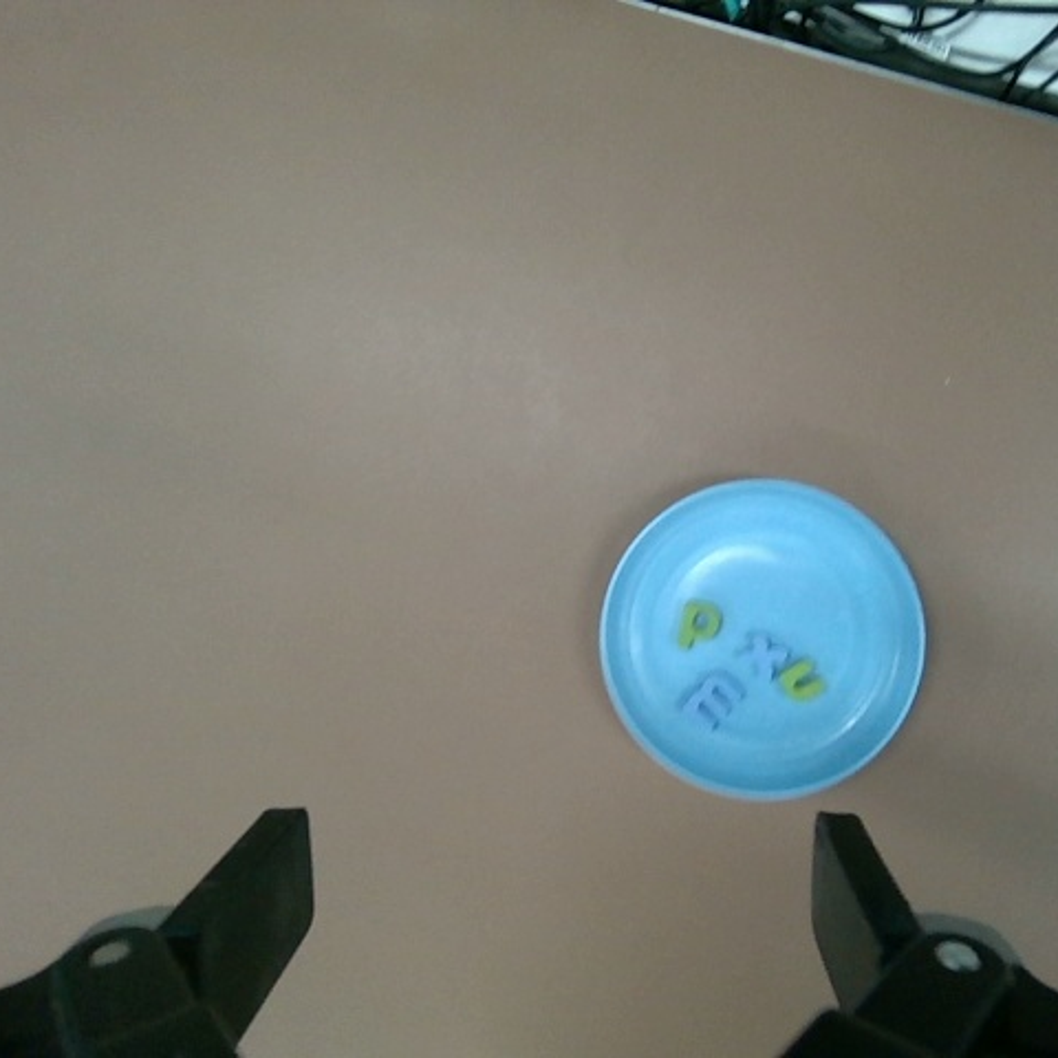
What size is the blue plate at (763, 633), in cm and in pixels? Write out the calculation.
True size: about 20.0 cm
Edges: (600, 640), (924, 640)
Size in pixels = 924 - 600 = 324 px
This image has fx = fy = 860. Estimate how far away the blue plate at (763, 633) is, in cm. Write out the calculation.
Depth = focal length * true size / size in pixels = 860 * 20.0 / 324 = 53.1 cm
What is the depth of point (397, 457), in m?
0.587
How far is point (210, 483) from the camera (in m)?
0.608
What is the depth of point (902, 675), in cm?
52.5
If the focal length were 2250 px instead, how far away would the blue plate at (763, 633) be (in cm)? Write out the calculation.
Depth = focal length * true size / size in pixels = 2250 * 20.0 / 324 = 138.9 cm
